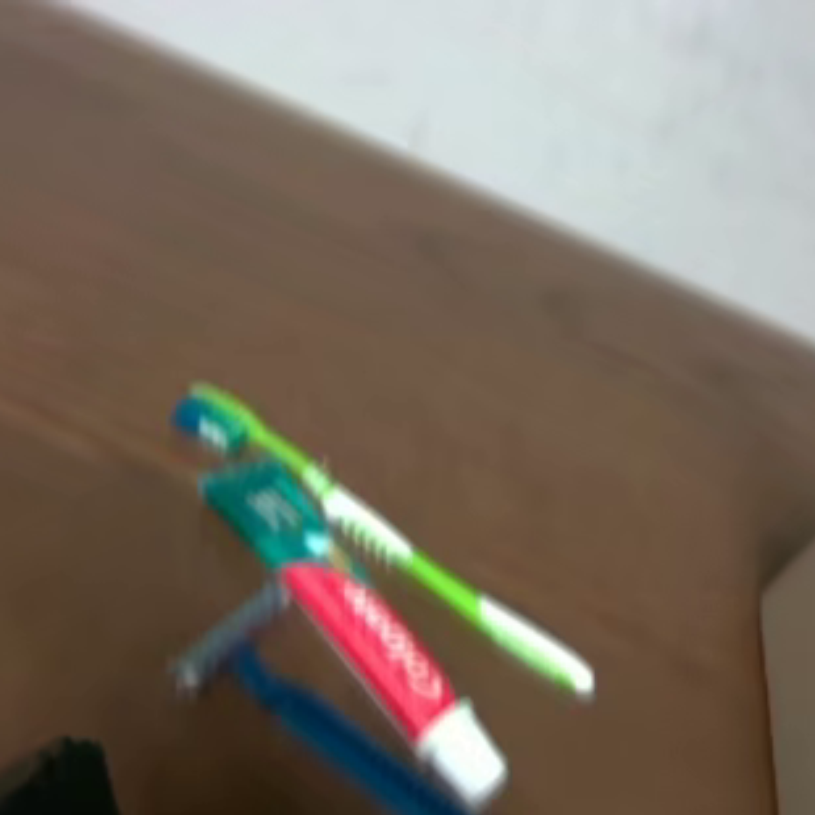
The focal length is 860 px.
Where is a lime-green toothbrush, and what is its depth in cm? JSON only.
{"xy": [214, 416], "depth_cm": 32.4}
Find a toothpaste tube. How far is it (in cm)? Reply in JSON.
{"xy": [353, 619], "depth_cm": 27.1}
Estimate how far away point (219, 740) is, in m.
0.245
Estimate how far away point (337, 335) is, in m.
0.403
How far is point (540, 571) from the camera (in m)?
0.346
